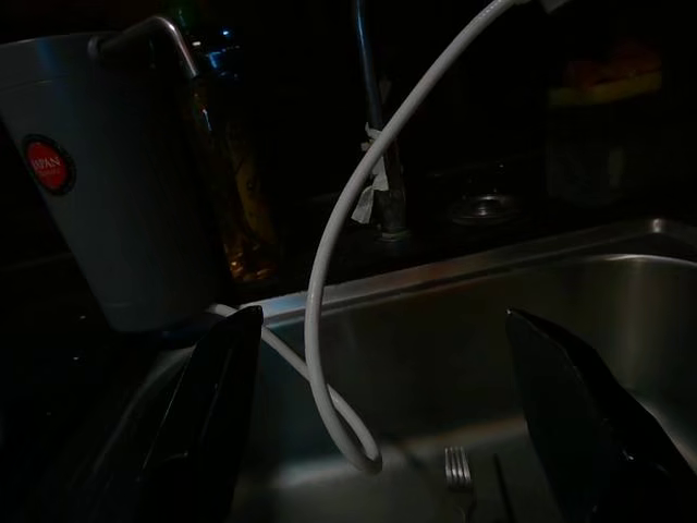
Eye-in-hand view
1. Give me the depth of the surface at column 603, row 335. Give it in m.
About 0.445 metres from the camera.
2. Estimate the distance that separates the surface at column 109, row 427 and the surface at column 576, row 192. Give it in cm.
Just about 50.1 centimetres.
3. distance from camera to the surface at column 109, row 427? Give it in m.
Roughly 0.331 metres from the viewpoint.
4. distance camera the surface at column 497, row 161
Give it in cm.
52.3 centimetres, roughly.
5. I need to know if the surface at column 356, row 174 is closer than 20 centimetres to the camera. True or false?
False.
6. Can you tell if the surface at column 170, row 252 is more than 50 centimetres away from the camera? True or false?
False.
